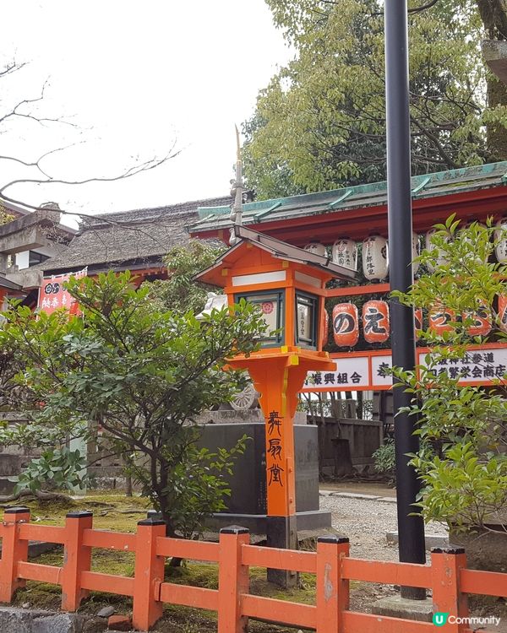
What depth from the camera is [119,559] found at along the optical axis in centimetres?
702

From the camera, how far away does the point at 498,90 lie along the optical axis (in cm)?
1508

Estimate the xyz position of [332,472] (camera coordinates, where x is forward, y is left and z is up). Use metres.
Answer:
(20.06, -2.34, -4.62)

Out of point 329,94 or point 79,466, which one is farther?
point 329,94

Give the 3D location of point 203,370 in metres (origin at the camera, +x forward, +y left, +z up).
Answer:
(5.95, 0.44, -0.47)

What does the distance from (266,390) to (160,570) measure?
2188mm

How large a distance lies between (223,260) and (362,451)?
1622 cm

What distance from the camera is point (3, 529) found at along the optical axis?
6.31m

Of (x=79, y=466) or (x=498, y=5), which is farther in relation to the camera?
(x=498, y=5)

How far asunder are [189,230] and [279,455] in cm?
1037

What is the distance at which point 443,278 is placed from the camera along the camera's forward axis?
388cm

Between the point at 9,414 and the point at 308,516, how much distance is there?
8.75 m

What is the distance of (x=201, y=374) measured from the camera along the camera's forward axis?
598cm

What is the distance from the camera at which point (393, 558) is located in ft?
26.0

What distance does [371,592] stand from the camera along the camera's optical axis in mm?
6281

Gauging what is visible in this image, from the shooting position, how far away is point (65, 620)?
211 inches

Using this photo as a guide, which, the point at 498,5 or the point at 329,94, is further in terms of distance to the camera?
the point at 329,94

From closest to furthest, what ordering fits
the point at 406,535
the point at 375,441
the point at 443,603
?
the point at 443,603, the point at 406,535, the point at 375,441

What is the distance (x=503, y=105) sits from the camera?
45.2 feet

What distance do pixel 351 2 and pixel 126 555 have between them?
14038 mm

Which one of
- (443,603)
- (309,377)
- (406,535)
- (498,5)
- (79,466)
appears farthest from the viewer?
(309,377)

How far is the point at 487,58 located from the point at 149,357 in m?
3.37

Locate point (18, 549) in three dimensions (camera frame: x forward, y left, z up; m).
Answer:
(6.20, 2.15, -2.13)
